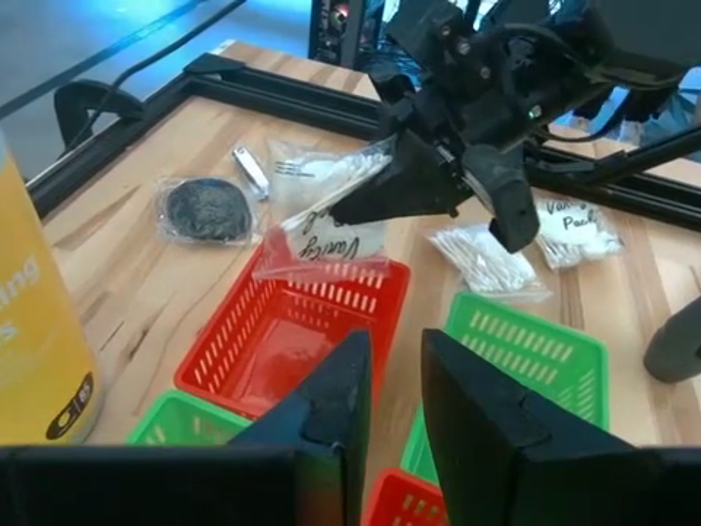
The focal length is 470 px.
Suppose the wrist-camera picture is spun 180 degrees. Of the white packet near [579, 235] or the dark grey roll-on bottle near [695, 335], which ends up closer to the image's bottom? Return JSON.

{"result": "the white packet"}

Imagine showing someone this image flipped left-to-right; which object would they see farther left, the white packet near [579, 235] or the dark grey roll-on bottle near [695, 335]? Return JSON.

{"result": "the dark grey roll-on bottle"}

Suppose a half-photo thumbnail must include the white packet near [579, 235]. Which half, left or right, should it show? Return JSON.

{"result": "right"}

